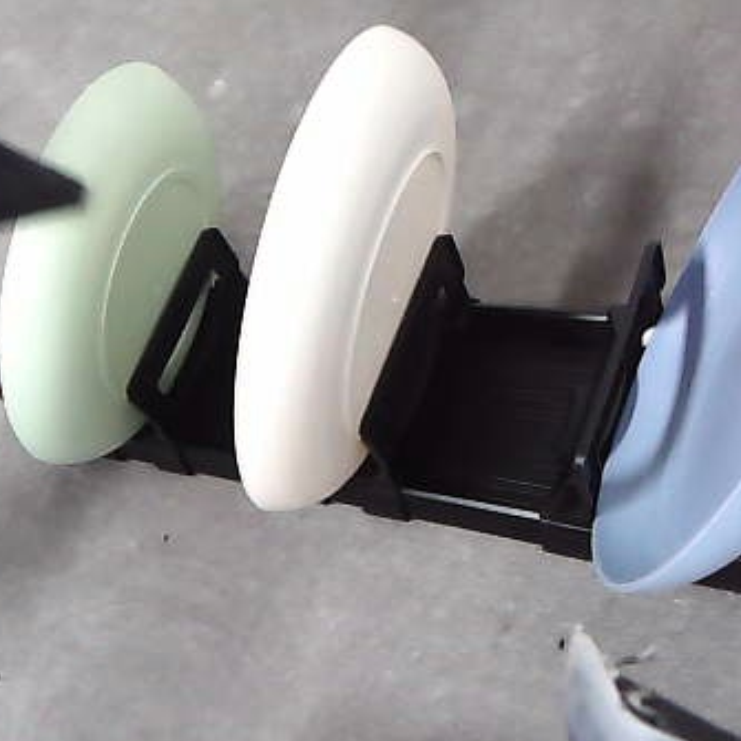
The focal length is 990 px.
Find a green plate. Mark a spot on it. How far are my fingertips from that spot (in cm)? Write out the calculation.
Where the fingertips would meet: pixel (231, 682), depth ≈ 13.4 cm
Green plate: pixel (89, 273), depth ≈ 42.9 cm
Ahead = object depth - fingertip depth = 42.9 - 13.4 = 29.5 cm
Right of the fingertips ≈ -6.1 cm
Down from the fingertips ≈ -11.9 cm
Total distance = √(ahead² + right² + down²) = √(29.5² + (-6.1)² + (-11.9)²) = 32.4 cm
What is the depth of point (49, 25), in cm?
84.9
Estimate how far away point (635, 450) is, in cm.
42.0
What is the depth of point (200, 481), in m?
0.548
